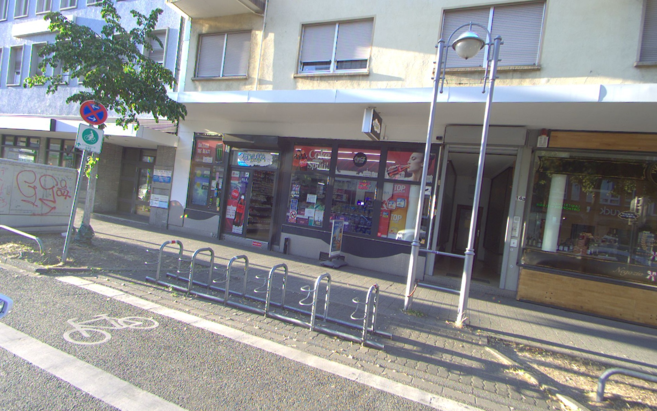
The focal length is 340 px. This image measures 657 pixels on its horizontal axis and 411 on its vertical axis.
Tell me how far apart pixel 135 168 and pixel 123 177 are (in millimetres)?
703

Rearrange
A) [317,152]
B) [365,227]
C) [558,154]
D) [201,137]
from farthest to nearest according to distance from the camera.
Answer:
[201,137], [365,227], [317,152], [558,154]

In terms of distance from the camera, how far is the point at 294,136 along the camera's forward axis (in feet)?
32.2

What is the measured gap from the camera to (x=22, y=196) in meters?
7.91

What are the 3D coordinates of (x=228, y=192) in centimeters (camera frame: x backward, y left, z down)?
(-1067, 321, -68)

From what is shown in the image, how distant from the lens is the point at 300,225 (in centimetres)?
964

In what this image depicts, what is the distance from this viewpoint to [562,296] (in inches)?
279

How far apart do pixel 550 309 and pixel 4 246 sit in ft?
35.6

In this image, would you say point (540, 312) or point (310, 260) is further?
point (310, 260)

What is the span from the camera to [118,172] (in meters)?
13.8

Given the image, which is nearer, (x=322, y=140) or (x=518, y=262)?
(x=518, y=262)

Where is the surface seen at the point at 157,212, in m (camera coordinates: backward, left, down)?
(-11.82, 6.02, -0.08)

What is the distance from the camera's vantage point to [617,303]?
6.73 m

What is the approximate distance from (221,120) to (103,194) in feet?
21.7

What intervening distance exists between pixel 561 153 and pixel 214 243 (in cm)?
917

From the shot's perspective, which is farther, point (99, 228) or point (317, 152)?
point (99, 228)

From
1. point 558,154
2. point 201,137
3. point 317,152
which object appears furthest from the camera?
point 201,137

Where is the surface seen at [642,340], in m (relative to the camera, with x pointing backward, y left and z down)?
(-5.70, -5.28, 2.04)

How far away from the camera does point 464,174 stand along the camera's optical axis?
1248cm

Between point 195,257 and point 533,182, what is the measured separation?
8590 millimetres

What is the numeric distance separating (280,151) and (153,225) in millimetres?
5545

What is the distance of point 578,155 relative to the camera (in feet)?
24.3

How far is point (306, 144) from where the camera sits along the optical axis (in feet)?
31.5
